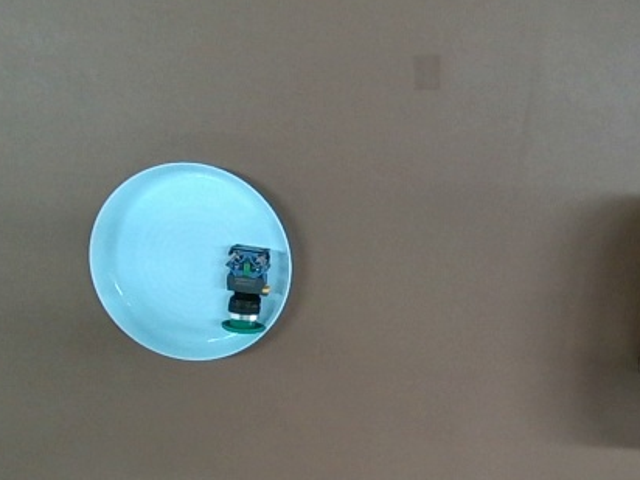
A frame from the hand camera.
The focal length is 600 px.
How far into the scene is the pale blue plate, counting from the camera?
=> 22.1 inches.
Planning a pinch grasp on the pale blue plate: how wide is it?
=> 7.3 inches.
